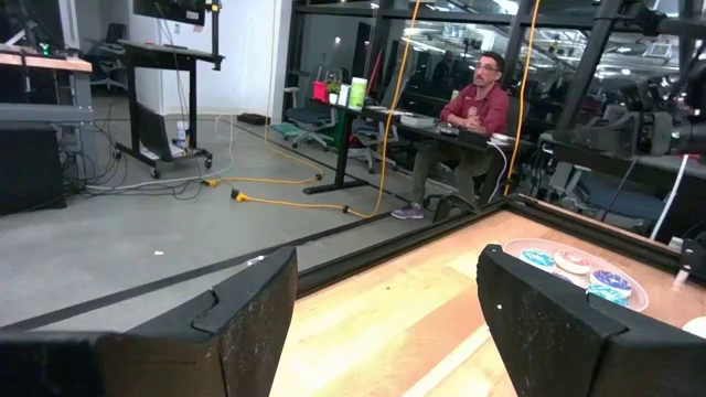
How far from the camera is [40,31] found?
7.030 ft

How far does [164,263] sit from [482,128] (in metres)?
1.864

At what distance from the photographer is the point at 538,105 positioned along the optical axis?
2.875 m

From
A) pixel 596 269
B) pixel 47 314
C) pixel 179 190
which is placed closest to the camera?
pixel 596 269

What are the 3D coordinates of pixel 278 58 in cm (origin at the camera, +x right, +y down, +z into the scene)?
(-86.8, -161.0, 398.2)

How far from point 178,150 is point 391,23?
7.771 feet

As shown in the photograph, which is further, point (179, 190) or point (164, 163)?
point (164, 163)

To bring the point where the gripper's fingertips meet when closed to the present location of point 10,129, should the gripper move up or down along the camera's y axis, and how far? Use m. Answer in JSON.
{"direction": "up", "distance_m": 0.398}

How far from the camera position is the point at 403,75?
3.240 meters

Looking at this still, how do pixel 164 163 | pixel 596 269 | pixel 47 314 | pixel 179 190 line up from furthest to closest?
pixel 164 163 > pixel 179 190 > pixel 47 314 > pixel 596 269

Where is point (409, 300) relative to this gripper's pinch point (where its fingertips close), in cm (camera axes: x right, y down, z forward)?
(5.2, 9.3, 30.2)

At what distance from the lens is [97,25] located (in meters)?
3.401

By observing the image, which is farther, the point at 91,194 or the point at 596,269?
the point at 91,194

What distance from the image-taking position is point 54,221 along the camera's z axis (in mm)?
1889

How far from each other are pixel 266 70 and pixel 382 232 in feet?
8.550

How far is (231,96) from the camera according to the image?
12.479ft

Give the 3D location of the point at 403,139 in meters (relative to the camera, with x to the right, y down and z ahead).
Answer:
(0.370, -0.498, 2.812)

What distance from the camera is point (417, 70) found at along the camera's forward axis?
11.805ft

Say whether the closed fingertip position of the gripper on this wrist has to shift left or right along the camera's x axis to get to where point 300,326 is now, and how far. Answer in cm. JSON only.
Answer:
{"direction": "left", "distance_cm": 6.3}

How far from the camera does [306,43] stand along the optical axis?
413.4 cm

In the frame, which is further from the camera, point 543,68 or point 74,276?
point 543,68

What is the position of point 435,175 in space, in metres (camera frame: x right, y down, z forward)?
(0.651, -0.223, 2.949)

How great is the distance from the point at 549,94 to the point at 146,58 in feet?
10.217

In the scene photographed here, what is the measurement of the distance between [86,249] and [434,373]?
1955 millimetres

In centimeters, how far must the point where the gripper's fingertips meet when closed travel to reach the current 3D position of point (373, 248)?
38.4

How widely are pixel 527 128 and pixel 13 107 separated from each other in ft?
11.004

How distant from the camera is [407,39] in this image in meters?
3.432
